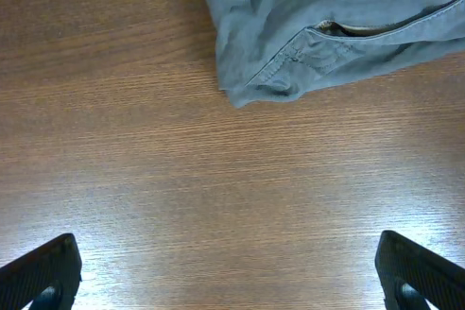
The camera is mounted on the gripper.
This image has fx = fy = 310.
Looking at this photo, what's the depth of the dark navy garment at (322, 27), in centimeters? Answer: Roughly 19.9 centimetres from the viewpoint.
Which way is the dark navy garment at (322, 27), left or right of the gripper jaws? Answer: Right, as far as I can tell.
